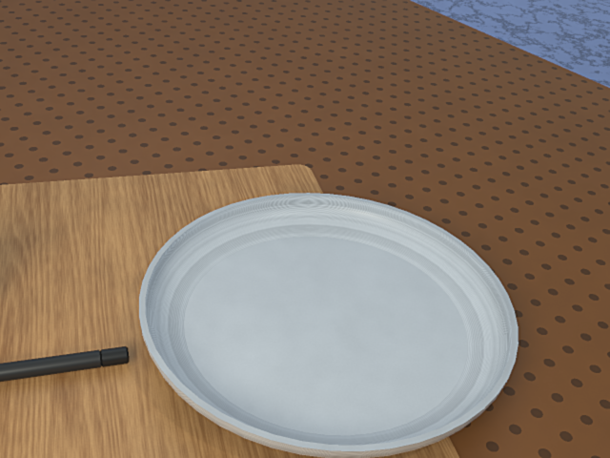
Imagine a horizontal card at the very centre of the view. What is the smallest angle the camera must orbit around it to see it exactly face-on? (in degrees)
54
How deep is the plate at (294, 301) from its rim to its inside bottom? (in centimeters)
1.9
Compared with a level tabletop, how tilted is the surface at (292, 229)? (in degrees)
23
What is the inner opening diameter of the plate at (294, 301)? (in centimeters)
20.4
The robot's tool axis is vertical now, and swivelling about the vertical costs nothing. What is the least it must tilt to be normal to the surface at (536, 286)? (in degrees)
0
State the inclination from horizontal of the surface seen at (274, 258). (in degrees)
0
